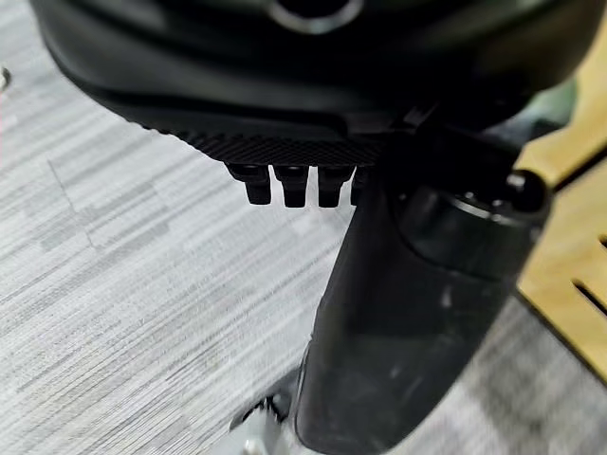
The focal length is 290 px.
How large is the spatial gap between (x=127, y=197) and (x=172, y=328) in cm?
35.9

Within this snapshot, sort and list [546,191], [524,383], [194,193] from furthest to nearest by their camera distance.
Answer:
[194,193], [524,383], [546,191]

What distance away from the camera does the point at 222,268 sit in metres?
0.645

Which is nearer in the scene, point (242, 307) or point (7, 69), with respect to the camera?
point (242, 307)

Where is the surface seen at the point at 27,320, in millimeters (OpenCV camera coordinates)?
(-612, 171, 602)

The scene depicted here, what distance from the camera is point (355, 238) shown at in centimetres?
6.0

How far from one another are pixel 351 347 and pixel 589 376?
752mm

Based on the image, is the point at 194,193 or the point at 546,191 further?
the point at 194,193

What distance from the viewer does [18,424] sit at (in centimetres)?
53.0

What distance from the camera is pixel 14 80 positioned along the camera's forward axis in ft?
2.978

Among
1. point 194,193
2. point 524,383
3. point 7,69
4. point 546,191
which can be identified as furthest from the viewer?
point 7,69

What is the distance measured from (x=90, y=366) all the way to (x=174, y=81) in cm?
72.9

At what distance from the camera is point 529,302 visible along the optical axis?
1.994 ft

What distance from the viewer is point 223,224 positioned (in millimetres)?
688

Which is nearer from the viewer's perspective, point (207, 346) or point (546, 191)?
point (546, 191)

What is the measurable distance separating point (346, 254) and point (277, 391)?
0.571 metres

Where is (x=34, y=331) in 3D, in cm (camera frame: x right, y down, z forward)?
(-58.9, 19.0, 59.3)

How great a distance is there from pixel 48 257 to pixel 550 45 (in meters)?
0.897

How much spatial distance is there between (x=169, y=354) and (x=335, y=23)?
0.669m

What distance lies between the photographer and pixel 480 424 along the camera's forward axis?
52.8 cm

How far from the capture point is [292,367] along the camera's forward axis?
0.565 metres

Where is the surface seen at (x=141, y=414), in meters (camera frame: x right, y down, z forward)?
(-0.330, 0.328, 0.540)

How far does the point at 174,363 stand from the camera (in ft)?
1.875
